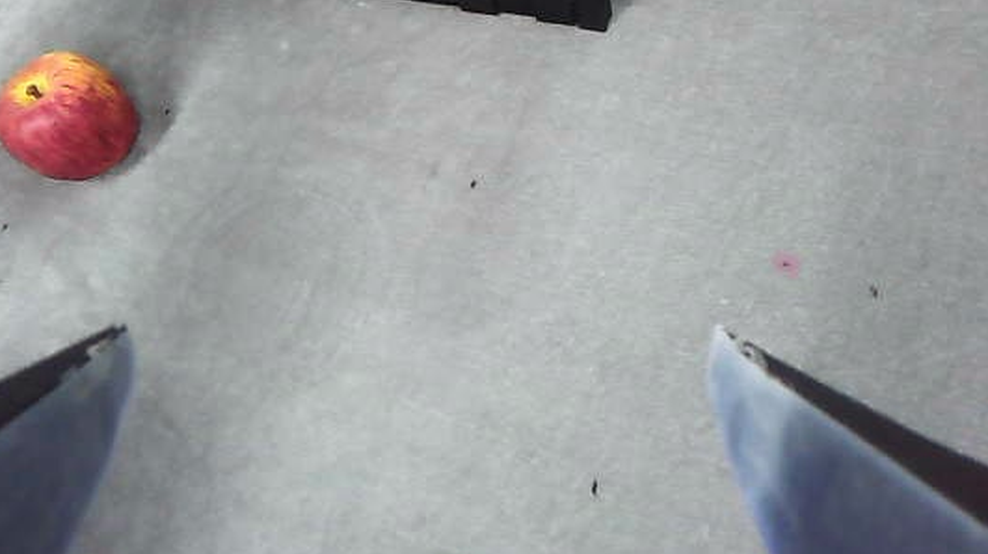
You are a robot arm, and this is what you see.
Query: Tell me whether the jaws would still fall short of the apple near column 66, row 116 once pushed 50 cm along their axis.
Result: no
Query: How far does the apple near column 66, row 116 sit to either side of the jaws? No need to be exact.
Result: left 21 cm
